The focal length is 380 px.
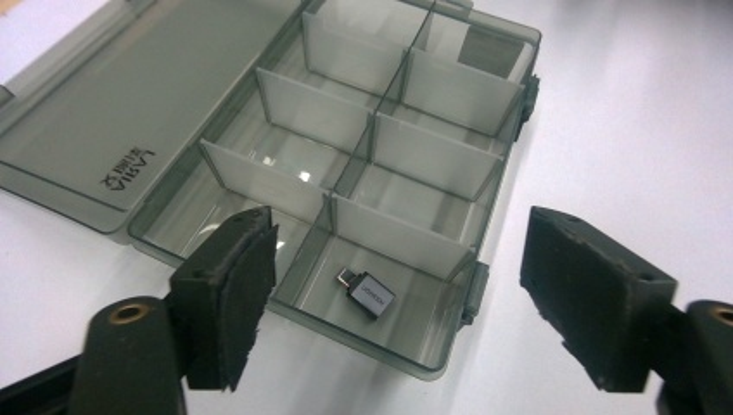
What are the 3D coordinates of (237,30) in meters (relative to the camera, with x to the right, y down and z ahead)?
(-0.088, -0.121, 0.254)

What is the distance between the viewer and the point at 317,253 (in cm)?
17.7

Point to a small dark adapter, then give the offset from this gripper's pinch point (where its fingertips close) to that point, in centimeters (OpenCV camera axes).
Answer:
[370, 291], offset (-0.8, 3.1, 5.9)

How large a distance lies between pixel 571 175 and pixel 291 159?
16.4 cm

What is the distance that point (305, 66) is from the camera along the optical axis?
239mm

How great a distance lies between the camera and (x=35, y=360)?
6.31 inches

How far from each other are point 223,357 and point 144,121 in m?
0.195

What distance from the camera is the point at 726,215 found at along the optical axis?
0.709ft

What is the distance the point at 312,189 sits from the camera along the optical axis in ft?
0.525

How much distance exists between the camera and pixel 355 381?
16.4 centimetres

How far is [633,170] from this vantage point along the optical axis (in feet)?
0.742

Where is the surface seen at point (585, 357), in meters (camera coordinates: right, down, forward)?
(0.044, 0.030, 0.075)

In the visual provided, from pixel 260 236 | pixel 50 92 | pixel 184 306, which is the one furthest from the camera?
pixel 50 92

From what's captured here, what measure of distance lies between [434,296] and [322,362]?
61 mm

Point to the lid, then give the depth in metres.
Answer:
(130, 104), 0.221 metres

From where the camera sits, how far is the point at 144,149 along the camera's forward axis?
190mm

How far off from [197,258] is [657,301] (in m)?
0.083

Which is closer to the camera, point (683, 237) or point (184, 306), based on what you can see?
point (184, 306)

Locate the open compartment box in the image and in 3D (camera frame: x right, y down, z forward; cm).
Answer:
[483, 185], at (5.9, -1.1, 19.0)

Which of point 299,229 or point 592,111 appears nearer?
point 299,229
